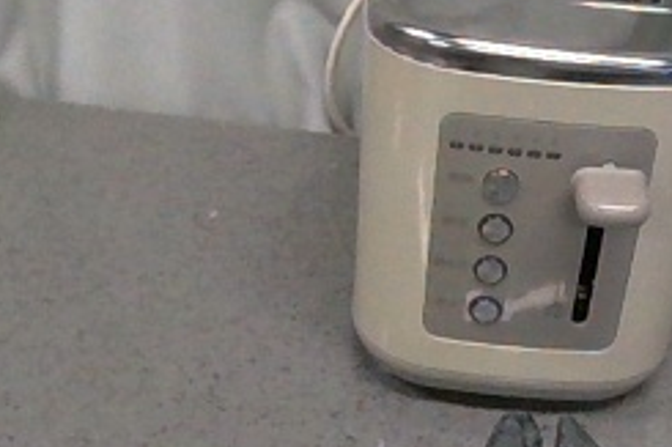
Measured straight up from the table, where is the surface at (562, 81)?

~0.170 m

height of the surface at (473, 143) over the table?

~0.143 m

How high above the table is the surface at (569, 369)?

~0.032 m

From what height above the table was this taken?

~0.341 m

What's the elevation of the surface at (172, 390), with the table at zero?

~0.000 m

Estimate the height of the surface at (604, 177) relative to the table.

~0.138 m

